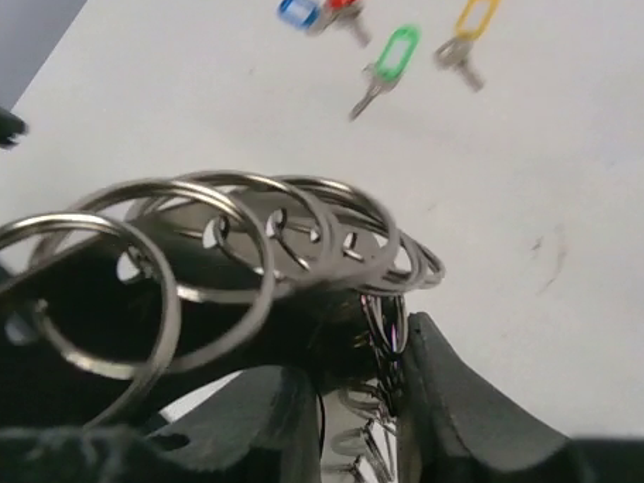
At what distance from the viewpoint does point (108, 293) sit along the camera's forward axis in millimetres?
129

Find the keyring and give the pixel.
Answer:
(233, 237)

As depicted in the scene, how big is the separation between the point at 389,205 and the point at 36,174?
40.1 centimetres

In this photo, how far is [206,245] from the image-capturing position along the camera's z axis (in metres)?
0.138

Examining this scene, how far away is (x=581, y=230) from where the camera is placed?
1.202 ft

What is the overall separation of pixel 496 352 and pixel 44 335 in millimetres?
294

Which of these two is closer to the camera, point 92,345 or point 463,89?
point 92,345

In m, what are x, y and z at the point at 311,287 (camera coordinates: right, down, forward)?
(-0.002, 0.010, 0.134)

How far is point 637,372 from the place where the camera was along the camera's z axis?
324mm

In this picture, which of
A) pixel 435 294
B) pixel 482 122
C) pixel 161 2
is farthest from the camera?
pixel 161 2

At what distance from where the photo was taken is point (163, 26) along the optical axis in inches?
25.07

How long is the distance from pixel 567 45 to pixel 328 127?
187mm

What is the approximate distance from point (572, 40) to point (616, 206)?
0.434 ft

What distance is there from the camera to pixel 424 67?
46.6cm

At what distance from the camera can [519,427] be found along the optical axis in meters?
0.076

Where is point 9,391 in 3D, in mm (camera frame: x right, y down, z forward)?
(-60, 29, 121)

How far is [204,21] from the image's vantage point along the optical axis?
609mm

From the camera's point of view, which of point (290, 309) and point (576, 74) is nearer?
point (290, 309)
